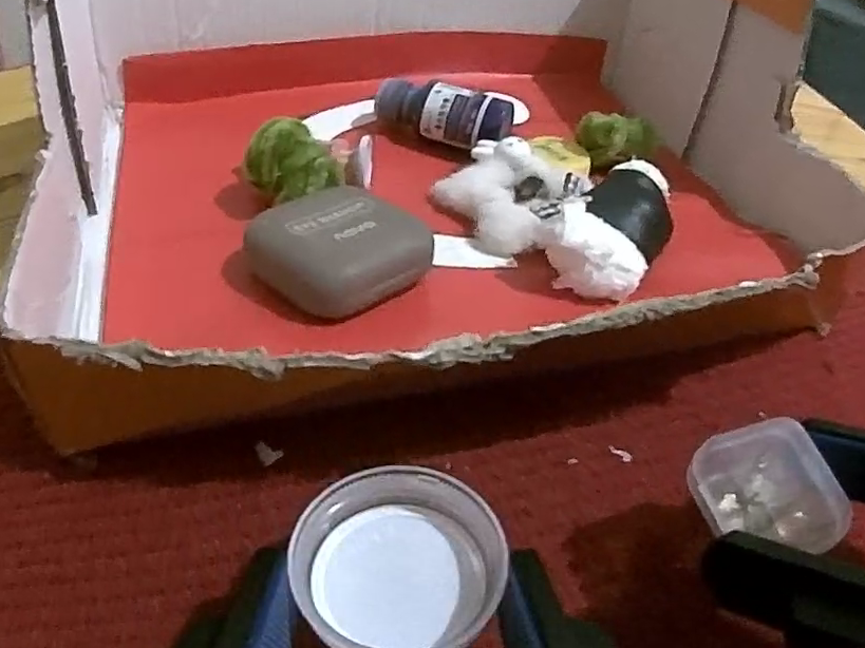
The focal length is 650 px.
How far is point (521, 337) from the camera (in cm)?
13.4
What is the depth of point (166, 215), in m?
0.219
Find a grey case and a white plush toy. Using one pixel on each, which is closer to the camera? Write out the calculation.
Grey case: at (339, 250), depth ≈ 17.7 cm
White plush toy: at (509, 178), depth ≈ 23.1 cm
Comparison: 17.7 < 23.1
Closer to the camera: grey case
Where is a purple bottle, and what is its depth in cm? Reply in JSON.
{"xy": [456, 117], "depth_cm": 24.7}
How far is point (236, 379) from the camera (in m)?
0.127
